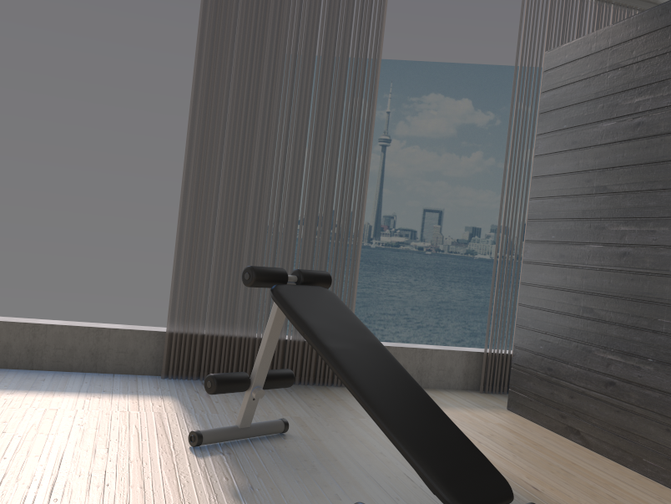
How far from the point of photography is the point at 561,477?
3.04 m

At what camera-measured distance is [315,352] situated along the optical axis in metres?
4.52

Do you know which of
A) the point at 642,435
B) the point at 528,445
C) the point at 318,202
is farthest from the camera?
the point at 318,202

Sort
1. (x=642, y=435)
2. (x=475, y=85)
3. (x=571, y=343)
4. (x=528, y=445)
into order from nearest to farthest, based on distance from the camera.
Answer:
(x=642, y=435) → (x=528, y=445) → (x=571, y=343) → (x=475, y=85)

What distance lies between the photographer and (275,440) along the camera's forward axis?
3.21 metres

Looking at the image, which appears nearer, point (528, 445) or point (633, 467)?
point (633, 467)

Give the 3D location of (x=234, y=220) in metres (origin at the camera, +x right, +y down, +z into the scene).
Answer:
(-0.59, -0.19, 4.39)

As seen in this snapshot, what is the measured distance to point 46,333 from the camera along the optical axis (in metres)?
4.19

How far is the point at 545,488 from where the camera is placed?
2870mm

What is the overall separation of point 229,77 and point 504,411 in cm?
253

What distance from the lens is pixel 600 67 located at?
3.80 meters

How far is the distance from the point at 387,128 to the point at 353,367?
106ft

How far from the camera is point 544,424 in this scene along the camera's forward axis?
397 centimetres

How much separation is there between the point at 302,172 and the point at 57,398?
186 cm

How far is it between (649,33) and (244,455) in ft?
8.73

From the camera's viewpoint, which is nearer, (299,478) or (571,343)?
(299,478)

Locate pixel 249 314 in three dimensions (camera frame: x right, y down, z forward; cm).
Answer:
(-51, 37, 441)

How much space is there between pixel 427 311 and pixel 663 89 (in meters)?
30.7

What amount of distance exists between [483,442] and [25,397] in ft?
7.14

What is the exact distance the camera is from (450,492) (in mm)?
2235

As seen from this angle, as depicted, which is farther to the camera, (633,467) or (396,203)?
(396,203)

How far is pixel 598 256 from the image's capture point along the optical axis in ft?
12.0

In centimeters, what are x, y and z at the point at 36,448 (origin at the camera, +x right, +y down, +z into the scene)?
(-110, 72, 278)
